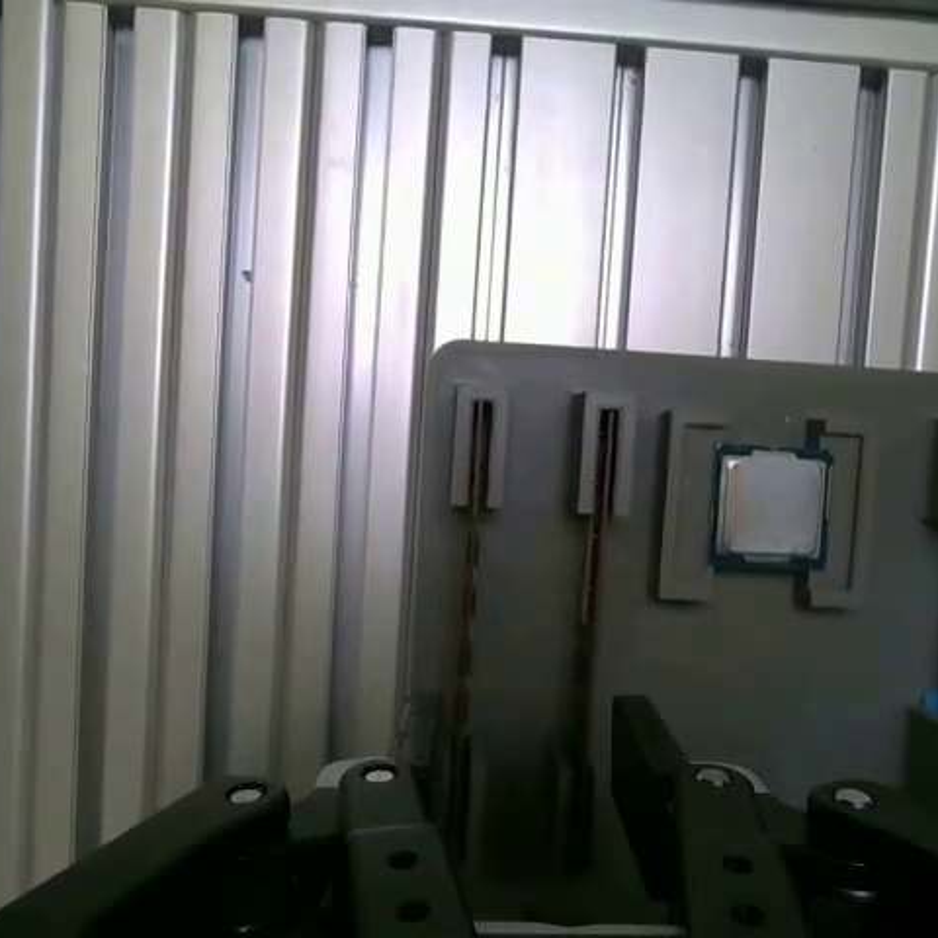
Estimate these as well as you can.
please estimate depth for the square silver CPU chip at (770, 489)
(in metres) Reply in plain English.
The distance between the lens and the square silver CPU chip at (770, 489) is 0.229 metres.
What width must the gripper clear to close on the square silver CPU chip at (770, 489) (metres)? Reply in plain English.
The estimated width of the square silver CPU chip at (770, 489) is 0.034 metres.
